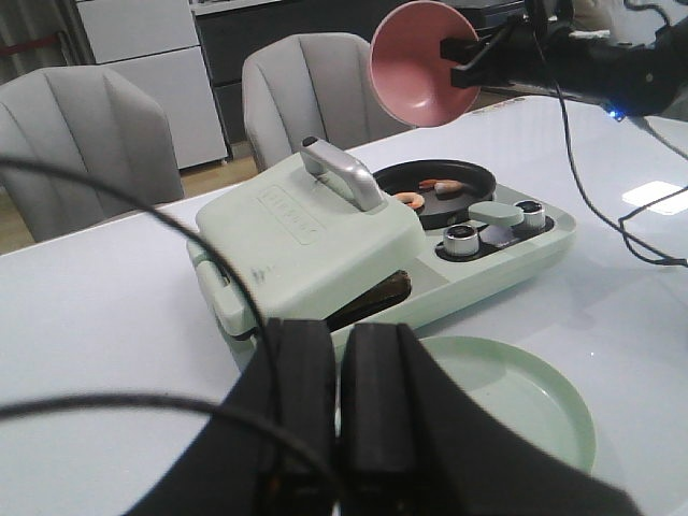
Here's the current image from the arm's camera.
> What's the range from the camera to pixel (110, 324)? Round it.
About 60 cm.
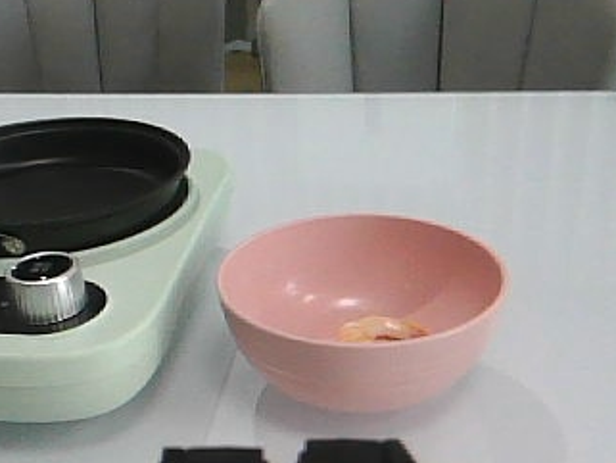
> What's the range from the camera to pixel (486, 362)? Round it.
About 47 cm.
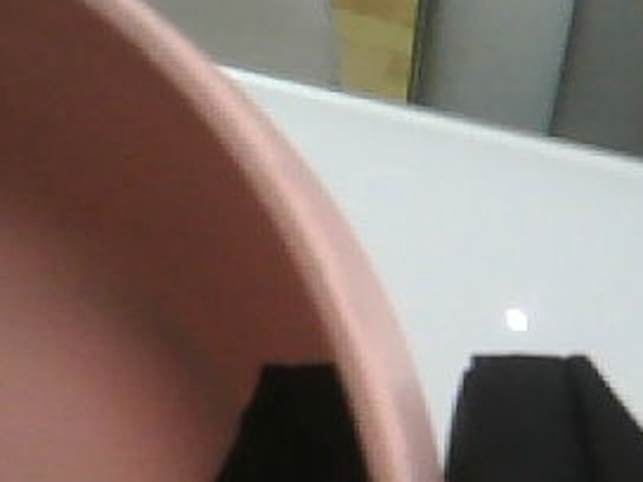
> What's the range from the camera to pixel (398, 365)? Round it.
About 10 cm.
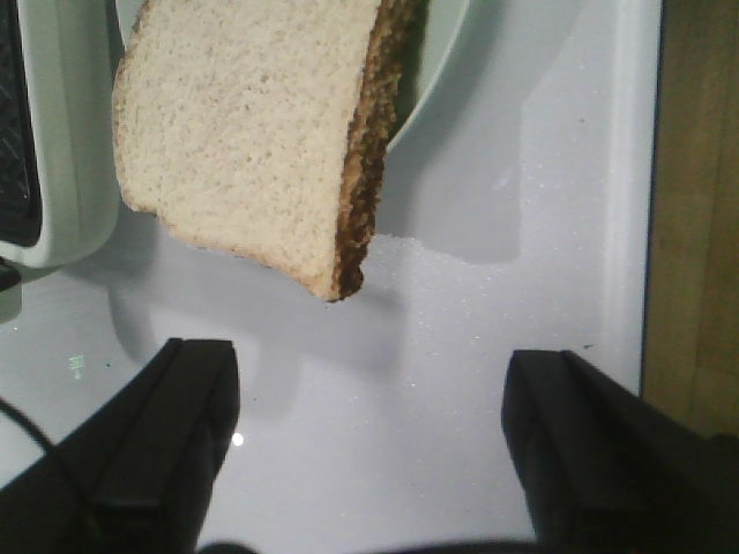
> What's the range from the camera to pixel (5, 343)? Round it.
About 49 cm.
